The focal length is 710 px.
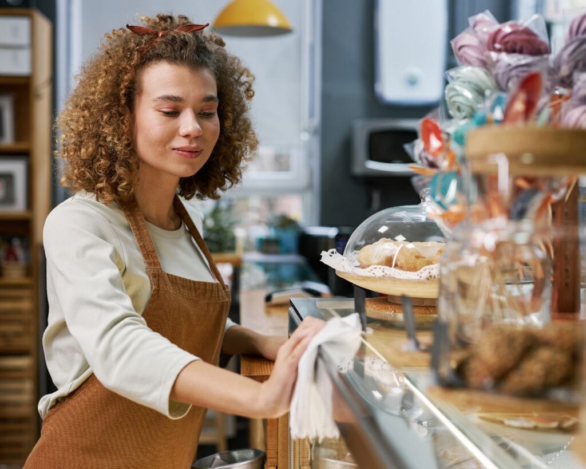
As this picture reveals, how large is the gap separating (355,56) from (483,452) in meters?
4.01

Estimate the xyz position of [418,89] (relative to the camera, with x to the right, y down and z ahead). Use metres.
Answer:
(0.75, -0.87, 4.28)

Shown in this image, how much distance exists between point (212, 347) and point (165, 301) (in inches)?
8.4

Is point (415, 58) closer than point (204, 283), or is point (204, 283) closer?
point (204, 283)

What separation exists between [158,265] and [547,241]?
33.5 inches

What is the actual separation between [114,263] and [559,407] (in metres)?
0.76

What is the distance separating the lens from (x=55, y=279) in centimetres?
113

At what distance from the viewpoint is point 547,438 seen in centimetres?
67

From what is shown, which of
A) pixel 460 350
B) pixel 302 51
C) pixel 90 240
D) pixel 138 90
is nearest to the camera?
pixel 460 350

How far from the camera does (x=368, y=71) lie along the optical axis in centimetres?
445

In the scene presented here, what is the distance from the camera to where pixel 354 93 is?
4438 mm

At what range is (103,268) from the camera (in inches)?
43.1

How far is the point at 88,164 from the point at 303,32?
3.46 m

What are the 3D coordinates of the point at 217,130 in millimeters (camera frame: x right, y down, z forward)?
(-149, -206, 1410)

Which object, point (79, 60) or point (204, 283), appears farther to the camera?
point (79, 60)

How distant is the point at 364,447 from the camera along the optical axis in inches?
24.7

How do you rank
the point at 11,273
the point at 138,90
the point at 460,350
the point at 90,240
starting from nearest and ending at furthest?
the point at 460,350 → the point at 90,240 → the point at 138,90 → the point at 11,273

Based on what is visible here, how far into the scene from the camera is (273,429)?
1.30m

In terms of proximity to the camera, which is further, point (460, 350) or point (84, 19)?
point (84, 19)

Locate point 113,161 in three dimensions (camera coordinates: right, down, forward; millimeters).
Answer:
(-360, -146, 1428)

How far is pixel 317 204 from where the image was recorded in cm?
460

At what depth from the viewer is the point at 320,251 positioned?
369cm

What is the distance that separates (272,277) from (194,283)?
7.39 ft
